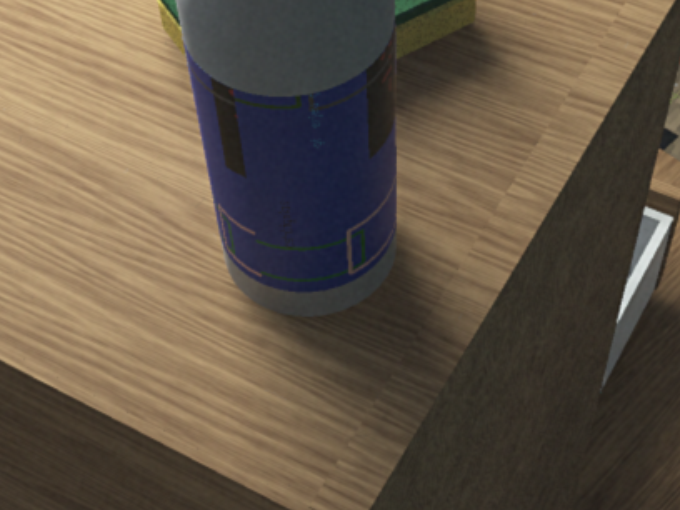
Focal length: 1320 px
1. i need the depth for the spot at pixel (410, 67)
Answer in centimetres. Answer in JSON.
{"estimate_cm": 53}
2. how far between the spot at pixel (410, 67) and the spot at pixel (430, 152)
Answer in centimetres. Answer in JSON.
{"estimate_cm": 4}
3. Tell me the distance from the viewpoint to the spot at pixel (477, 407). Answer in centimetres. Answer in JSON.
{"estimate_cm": 51}
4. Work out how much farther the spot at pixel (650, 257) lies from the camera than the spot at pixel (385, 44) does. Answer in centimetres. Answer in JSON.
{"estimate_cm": 69}
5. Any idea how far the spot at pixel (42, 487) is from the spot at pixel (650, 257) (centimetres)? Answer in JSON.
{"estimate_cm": 65}
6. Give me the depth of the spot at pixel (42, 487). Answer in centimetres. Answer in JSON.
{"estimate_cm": 55}
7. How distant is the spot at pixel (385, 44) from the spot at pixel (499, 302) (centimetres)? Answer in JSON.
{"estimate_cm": 13}
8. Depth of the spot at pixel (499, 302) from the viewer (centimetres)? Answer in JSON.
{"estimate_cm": 47}
